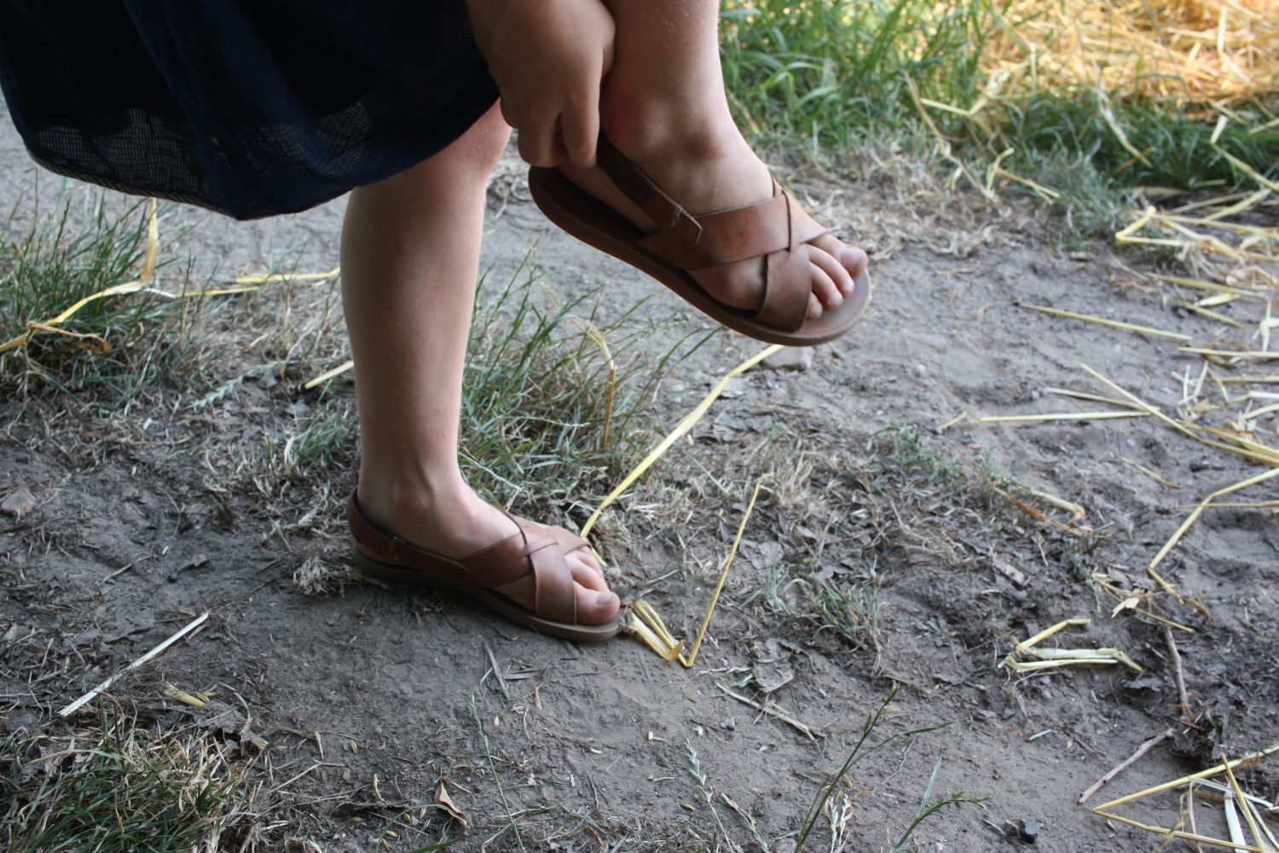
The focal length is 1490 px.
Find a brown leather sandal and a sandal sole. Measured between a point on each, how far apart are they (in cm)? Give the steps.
Brown leather sandal: at (705, 248), depth: about 72.2 cm
Sandal sole: at (677, 281), depth: about 74.3 cm
Gap across the image: about 1.9 cm
Depth gap = 74.3 - 72.2 = 2.1 cm
Straight-line distance = sqrt(gap across the image^2 + depth gap^2) = sqrt(1.9^2 + 2.1^2) = 2.8 cm
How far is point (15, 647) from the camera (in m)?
0.794
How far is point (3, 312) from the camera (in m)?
0.969
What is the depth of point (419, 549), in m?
0.825
